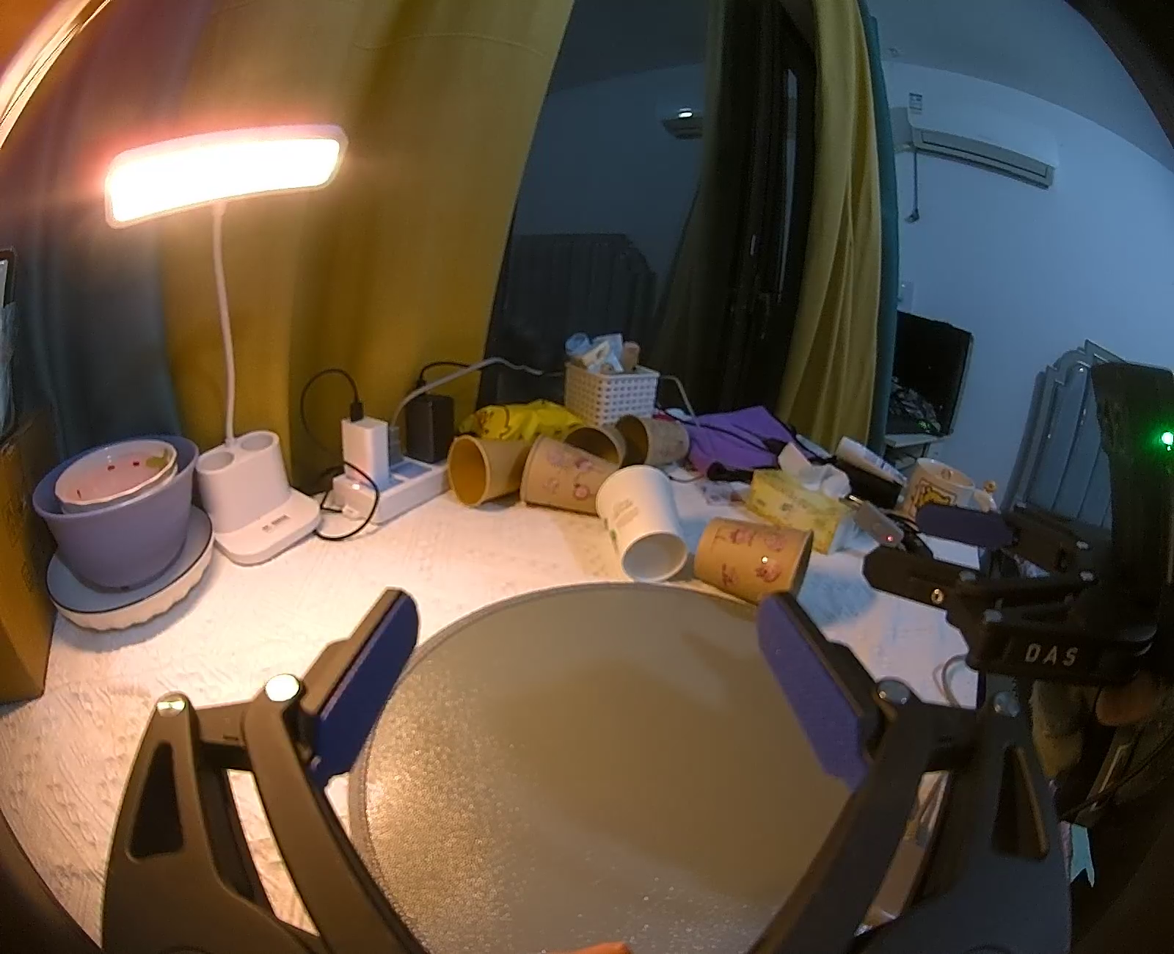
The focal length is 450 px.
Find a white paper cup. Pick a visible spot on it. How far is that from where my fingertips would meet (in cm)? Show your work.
Where the fingertips would meet: pixel (582, 592), depth ≈ 13.1 cm
White paper cup: pixel (633, 501), depth ≈ 36.5 cm
Forward = object depth - fingertip depth = 36.5 - 13.1 = 23.4 cm
Right of the fingertips ≈ 4.2 cm
Down from the fingertips ≈ -1.3 cm
Straight-line distance = √(forward² + right² + down²) = √(23.4² + 4.2² + (-1.3)²) = 23.8 cm
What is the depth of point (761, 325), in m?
1.105
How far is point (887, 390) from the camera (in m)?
1.049
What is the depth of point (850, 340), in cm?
104.1
